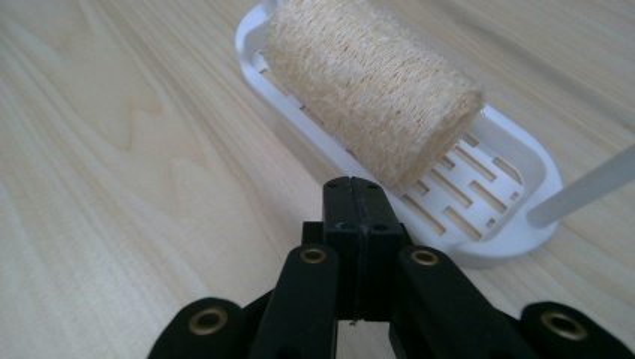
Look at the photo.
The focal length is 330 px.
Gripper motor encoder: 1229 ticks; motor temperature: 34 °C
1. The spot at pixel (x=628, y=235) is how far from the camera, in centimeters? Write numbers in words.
thirteen centimetres
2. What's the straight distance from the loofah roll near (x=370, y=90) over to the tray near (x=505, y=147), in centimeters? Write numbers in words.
seven centimetres
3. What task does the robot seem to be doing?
Possibly moving a loofah into or out of a tray
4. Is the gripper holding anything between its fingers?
Nothing that can be seen
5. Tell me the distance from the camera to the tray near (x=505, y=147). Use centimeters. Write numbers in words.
fourteen centimetres
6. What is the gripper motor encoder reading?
1229 ticks
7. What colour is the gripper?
The gripper is black with brass-coloured rings.
